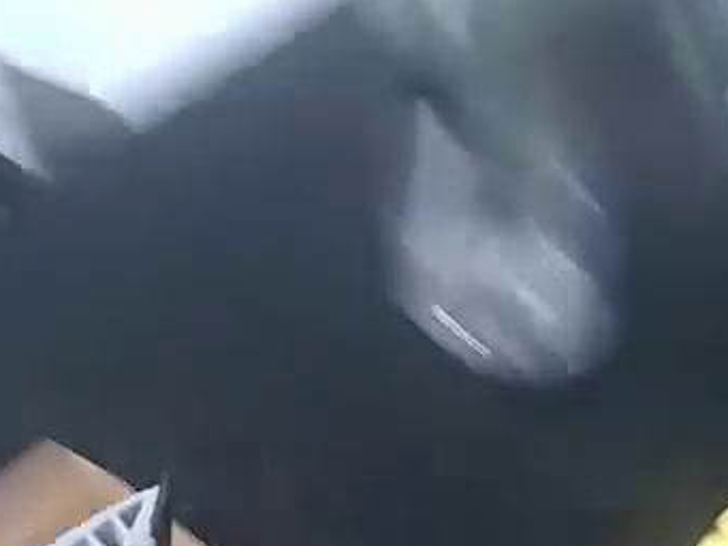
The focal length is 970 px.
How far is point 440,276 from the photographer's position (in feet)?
1.512

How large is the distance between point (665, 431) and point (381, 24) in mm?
379

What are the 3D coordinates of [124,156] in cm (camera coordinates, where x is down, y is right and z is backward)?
(-7.0, -14.4, -57.8)

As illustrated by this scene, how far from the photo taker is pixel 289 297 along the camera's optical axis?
462mm

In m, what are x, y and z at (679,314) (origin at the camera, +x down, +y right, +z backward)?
(0.018, 0.132, -0.425)

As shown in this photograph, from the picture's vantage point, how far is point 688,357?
406mm

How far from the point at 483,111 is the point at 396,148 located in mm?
57

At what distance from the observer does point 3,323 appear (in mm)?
473

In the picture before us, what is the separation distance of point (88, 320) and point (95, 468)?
9.7 centimetres

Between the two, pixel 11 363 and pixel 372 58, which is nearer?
pixel 11 363

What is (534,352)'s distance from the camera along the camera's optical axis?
0.417 meters

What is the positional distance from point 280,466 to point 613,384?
137 mm

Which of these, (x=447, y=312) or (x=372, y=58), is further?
(x=372, y=58)

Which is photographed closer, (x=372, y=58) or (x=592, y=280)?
(x=592, y=280)

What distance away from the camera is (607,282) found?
0.445 metres

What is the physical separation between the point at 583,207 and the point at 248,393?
19.0cm

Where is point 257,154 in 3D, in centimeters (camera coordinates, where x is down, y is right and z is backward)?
(-6.9, -6.2, -56.1)

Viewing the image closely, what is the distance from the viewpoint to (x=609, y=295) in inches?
17.27

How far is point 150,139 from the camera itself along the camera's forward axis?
59.0 cm

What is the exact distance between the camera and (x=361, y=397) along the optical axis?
40.8 cm
